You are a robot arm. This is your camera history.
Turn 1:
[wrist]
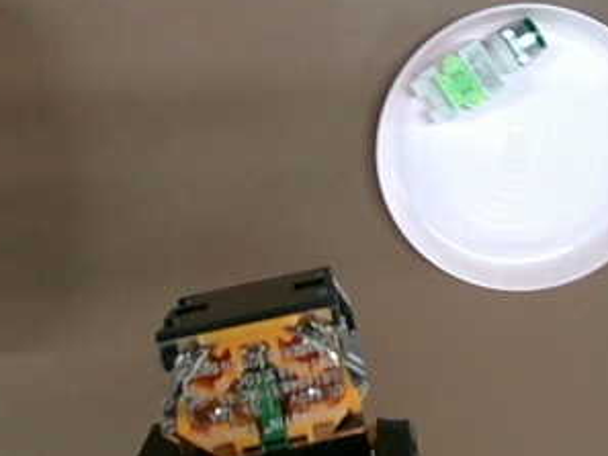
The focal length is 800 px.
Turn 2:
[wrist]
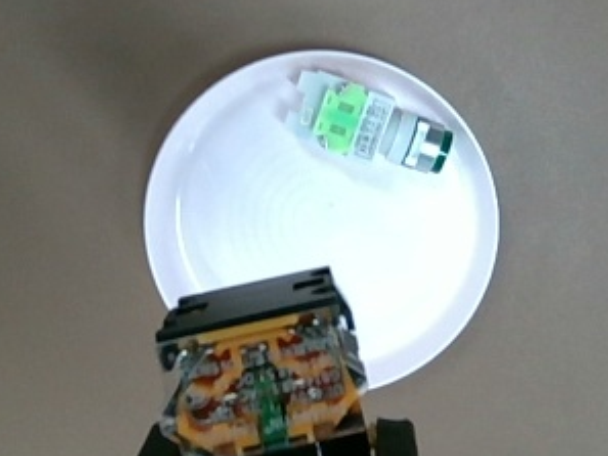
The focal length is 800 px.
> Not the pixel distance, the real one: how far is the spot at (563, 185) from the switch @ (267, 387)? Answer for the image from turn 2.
30.8 centimeters.
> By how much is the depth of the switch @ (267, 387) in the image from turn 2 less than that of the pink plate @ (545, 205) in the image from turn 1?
36.5 centimeters.
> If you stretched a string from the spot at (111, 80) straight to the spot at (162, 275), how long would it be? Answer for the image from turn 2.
10.6 centimeters.
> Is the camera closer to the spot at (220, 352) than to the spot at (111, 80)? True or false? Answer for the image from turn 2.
True.
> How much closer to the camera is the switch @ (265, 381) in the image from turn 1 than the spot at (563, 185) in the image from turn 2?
26.6 centimeters.
